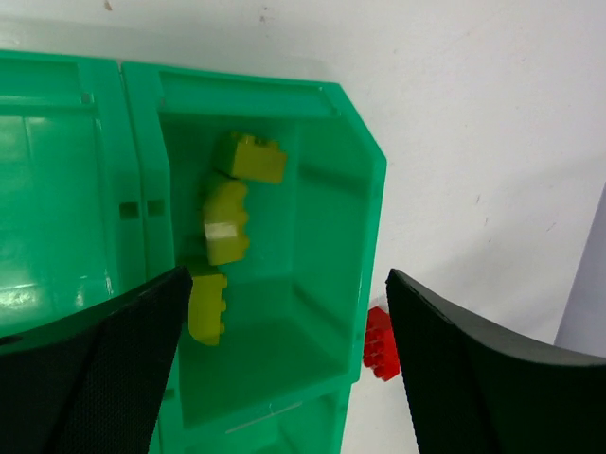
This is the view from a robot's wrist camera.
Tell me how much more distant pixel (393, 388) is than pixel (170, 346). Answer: 287 mm.
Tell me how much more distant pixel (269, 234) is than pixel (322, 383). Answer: 42 mm.
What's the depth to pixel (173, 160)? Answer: 211 mm.
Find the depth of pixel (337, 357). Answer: 236 mm.
